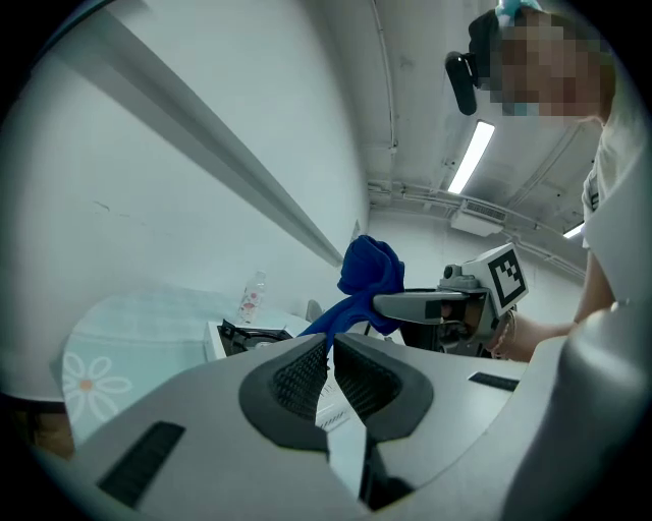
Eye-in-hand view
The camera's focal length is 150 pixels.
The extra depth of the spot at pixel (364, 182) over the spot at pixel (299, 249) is 3.4 feet.
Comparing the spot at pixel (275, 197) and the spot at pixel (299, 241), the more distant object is the spot at pixel (299, 241).
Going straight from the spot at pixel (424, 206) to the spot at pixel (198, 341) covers 12.7 feet.
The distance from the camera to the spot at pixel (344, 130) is 4.5 feet.
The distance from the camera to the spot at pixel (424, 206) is 9.6 feet.
